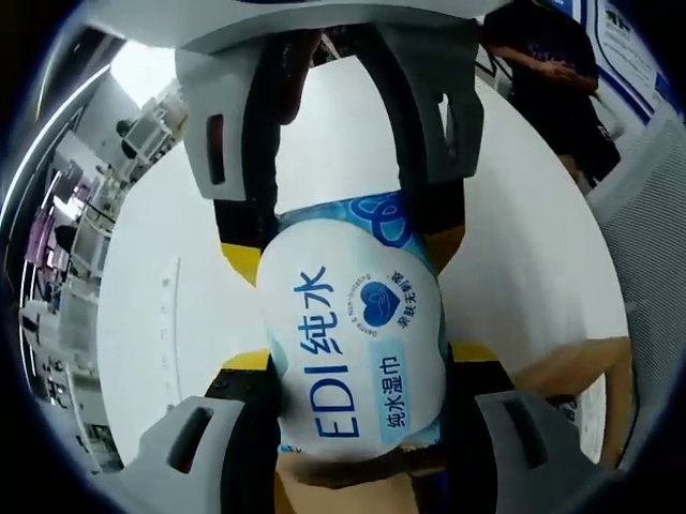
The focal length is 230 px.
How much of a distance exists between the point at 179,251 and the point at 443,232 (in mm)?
368

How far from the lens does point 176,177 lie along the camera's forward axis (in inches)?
15.46

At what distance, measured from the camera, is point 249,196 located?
79 millimetres

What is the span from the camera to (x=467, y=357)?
0.083 meters

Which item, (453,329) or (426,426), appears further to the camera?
(453,329)

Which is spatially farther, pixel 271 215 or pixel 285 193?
pixel 285 193

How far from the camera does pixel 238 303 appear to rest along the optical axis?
0.222 m

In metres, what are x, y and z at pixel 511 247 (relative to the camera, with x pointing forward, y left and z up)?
(0.173, -0.147, 0.001)

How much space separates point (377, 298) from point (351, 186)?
0.181 m

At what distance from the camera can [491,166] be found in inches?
8.20

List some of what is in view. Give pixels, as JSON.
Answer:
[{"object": "white table", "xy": [161, 321]}, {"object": "bystander", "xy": [557, 86]}]

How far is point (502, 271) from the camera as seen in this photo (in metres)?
0.168

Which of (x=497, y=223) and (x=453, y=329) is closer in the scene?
(x=453, y=329)

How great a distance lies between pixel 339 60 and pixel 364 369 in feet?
1.995

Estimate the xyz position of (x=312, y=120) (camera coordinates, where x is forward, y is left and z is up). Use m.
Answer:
(0.313, 0.063, 0.202)

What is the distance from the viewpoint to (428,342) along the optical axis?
7.7 centimetres

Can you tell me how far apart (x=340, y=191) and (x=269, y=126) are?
17.1cm

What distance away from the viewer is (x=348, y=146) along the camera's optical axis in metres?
0.268
